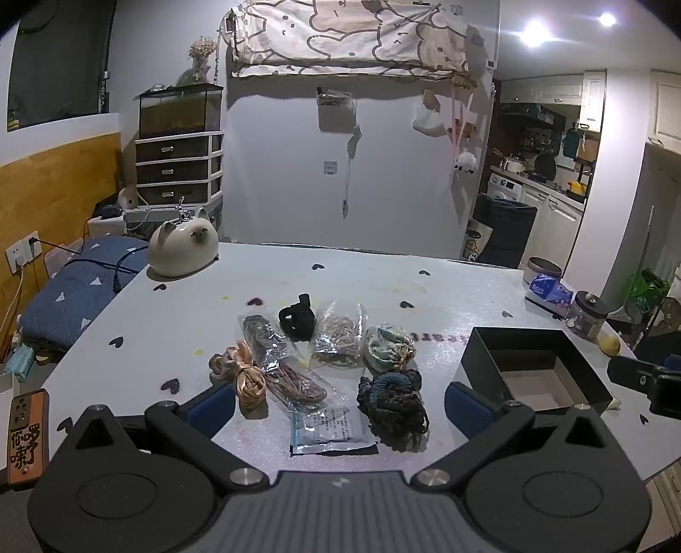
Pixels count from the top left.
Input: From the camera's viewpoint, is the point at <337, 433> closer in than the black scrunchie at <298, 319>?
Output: yes
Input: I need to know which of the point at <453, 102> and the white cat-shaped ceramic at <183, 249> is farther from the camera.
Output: the point at <453, 102>
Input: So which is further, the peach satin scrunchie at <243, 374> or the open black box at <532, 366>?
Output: the open black box
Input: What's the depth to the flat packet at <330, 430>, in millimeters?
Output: 349 mm
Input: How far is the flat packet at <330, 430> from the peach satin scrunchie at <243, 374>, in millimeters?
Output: 127 mm
